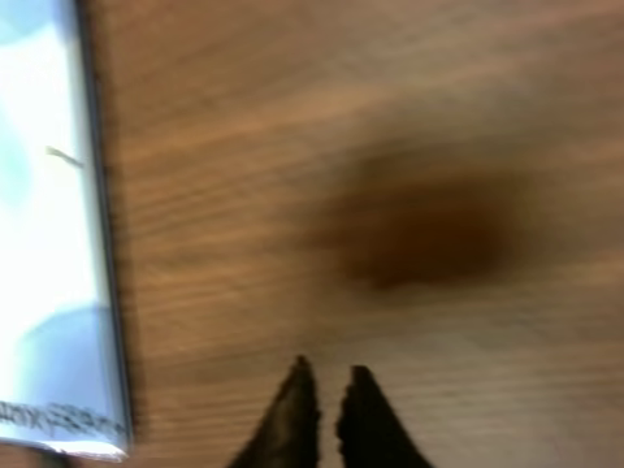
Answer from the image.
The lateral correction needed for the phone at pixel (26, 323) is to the left.
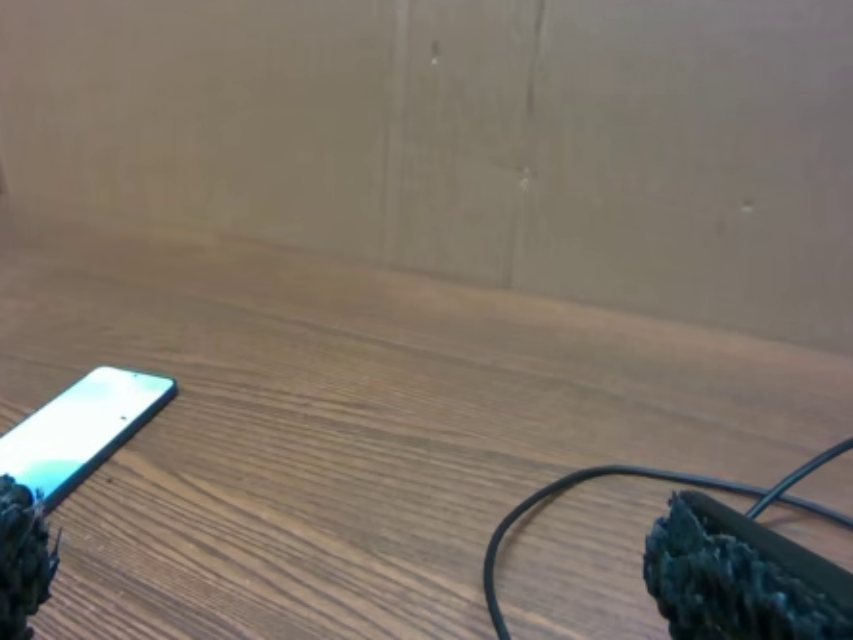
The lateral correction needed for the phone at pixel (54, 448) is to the left.
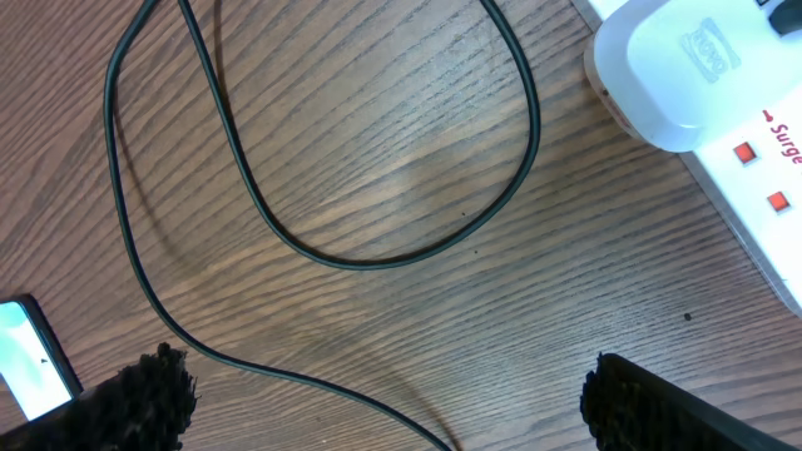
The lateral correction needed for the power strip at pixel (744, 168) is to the right.
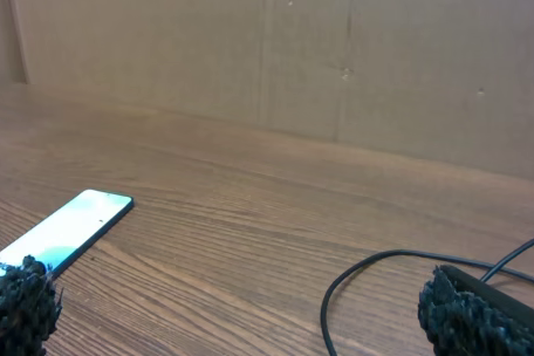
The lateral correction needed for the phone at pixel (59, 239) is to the left.
